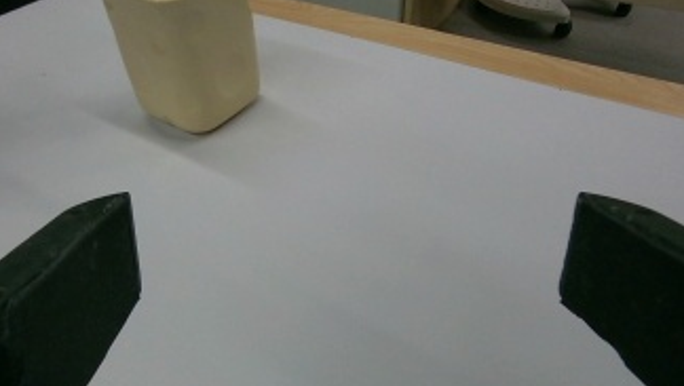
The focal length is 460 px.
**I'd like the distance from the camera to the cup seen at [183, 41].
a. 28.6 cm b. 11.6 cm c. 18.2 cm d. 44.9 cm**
a

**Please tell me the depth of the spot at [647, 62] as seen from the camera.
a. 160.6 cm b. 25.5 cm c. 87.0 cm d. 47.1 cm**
a

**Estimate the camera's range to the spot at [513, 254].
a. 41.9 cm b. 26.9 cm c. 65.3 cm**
b

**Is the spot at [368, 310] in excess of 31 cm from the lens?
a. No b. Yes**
a

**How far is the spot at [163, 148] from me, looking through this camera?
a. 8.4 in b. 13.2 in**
b

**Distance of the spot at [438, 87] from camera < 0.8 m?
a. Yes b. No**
a

